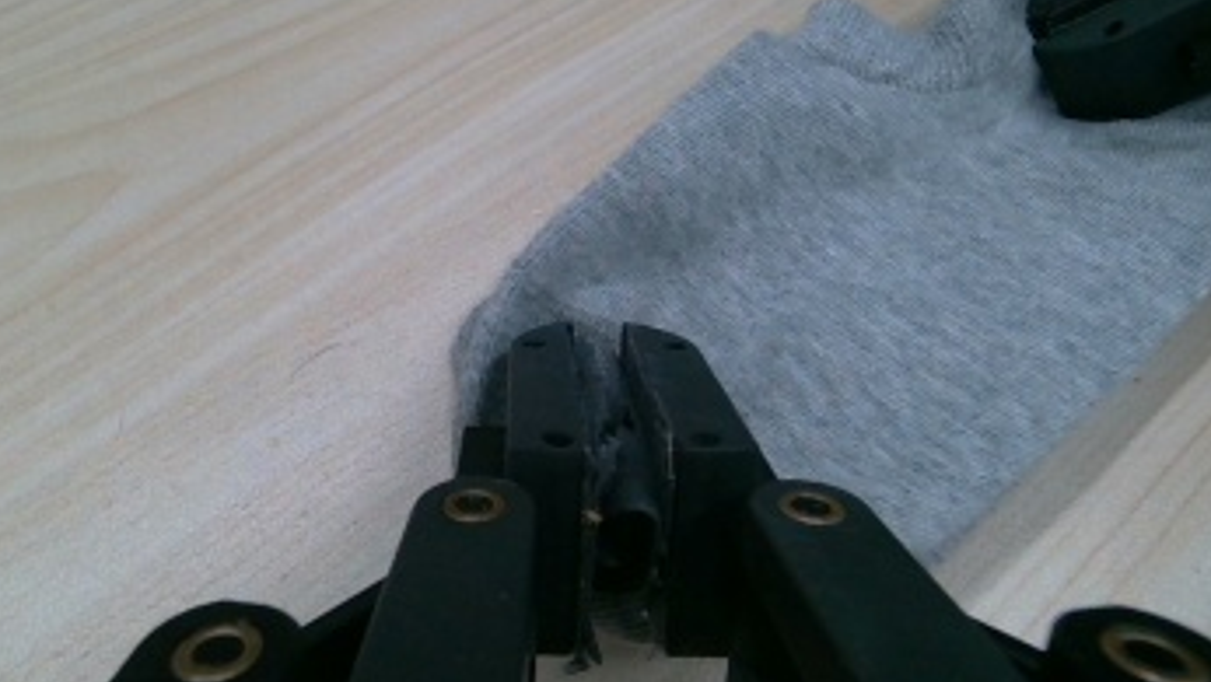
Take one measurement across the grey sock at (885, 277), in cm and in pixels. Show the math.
Real size ≈ 8.2 cm
Edge pixels: (700, 85), (1047, 445)
Size in the image = sqrt((1047 - 700)^2 + (445 - 85)^2) = 500 px
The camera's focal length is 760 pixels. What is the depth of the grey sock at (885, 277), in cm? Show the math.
Depth = focal length * real size / size in the image = 760 * 8.2 / 500 = 12.5 cm
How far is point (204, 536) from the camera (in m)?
0.11
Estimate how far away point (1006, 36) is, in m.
0.15
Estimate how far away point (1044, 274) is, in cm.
12.1
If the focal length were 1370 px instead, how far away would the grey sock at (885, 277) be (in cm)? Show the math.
Depth = focal length * real size / size in the image = 1370 * 8.2 / 500 = 22.5 cm
